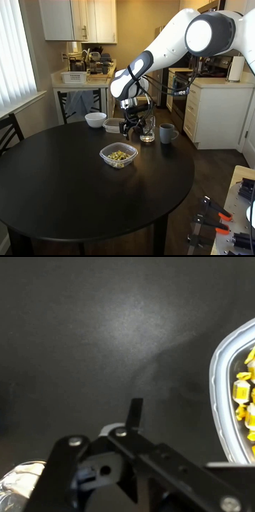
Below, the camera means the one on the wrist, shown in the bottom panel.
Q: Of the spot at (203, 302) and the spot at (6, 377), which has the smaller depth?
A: the spot at (203, 302)
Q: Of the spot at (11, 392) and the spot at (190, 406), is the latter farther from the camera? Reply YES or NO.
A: NO
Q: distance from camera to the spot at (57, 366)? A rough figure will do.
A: 31 cm
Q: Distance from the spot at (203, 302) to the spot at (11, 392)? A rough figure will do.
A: 24 cm
